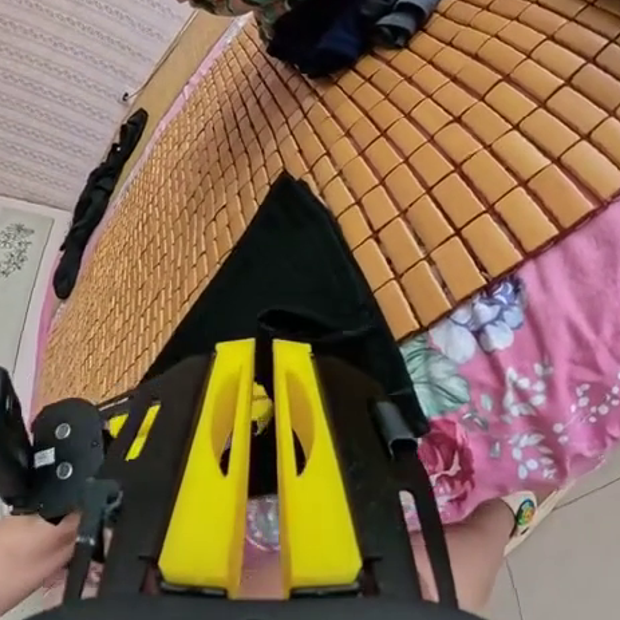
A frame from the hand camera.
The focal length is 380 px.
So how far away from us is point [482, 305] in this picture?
~22.0 cm

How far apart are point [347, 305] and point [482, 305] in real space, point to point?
~9.8 cm

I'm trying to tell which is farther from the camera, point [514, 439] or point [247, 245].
point [247, 245]

